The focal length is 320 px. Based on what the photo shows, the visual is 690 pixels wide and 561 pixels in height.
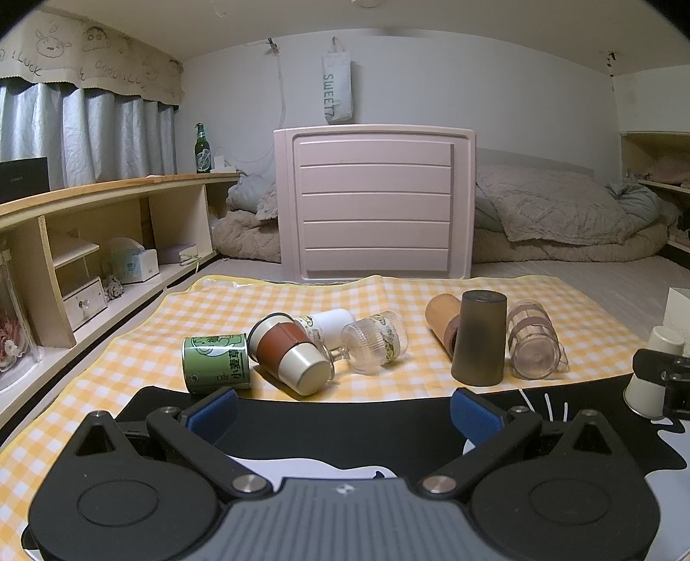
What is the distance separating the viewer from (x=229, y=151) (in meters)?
1.24

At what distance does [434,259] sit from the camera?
0.83 metres

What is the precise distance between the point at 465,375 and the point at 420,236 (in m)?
0.50

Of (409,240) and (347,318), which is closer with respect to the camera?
(347,318)

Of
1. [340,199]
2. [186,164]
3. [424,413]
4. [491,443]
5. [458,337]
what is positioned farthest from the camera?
[186,164]

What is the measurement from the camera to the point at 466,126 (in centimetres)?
115.3

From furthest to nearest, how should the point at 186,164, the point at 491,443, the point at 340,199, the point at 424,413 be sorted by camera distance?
the point at 186,164, the point at 340,199, the point at 424,413, the point at 491,443

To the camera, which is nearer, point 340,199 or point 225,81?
point 340,199

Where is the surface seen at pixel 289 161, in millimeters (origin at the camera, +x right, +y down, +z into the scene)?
(-141, -395, 757)

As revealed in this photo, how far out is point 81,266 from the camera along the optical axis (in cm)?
56.3

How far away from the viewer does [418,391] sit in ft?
1.29

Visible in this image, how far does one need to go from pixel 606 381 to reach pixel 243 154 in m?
1.45

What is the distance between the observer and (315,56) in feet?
3.44

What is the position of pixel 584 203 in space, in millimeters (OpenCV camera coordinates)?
(955, -440, 958)

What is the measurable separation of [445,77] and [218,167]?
1.07m

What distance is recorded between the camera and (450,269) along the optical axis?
838 mm

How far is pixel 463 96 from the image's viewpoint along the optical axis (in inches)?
43.15

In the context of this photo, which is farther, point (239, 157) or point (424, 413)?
point (239, 157)

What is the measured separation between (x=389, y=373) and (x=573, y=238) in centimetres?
99.0

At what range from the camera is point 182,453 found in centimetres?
6.8

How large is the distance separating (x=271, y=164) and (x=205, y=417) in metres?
1.37

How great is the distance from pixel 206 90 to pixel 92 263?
972 mm

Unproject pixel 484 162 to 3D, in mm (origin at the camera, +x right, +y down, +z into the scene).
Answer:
(619, -669, 1214)
